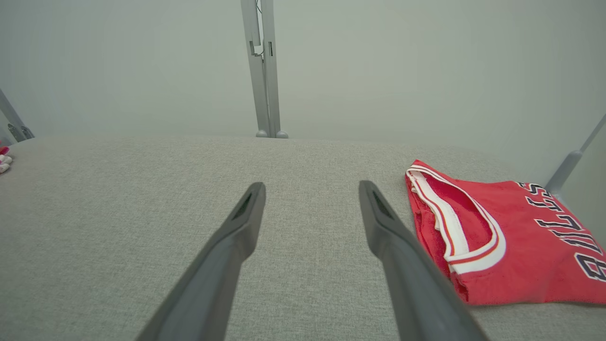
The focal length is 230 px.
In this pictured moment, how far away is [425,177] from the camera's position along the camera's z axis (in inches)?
12.31

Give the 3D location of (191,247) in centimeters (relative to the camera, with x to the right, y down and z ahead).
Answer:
(-11.8, 8.4, 24.6)

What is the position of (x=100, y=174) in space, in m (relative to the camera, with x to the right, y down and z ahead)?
(-0.314, 0.008, 0.354)

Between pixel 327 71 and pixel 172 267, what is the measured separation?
598 mm

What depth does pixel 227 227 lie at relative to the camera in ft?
0.267

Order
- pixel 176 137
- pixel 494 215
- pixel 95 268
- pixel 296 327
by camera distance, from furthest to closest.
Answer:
pixel 176 137
pixel 494 215
pixel 95 268
pixel 296 327

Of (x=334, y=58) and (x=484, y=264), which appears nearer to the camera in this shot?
(x=484, y=264)

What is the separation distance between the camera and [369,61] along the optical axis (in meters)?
0.629

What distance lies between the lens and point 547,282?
0.203 meters

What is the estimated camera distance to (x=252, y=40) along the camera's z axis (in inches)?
24.67

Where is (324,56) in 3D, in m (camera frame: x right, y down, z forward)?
(0.060, -0.304, 0.632)

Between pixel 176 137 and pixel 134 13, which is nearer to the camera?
pixel 176 137

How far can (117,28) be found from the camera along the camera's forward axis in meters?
0.641

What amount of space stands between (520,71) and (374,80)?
1.261 ft

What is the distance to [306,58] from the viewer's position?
25.24 inches

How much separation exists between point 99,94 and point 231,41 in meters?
0.517

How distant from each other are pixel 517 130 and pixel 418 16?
469 mm

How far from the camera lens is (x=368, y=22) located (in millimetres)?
577

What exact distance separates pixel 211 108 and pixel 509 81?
87.1 cm

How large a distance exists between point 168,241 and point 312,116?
0.568 meters

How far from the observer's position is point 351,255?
0.788 ft

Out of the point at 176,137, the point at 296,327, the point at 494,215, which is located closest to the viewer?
the point at 296,327

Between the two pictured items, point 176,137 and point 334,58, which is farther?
point 334,58
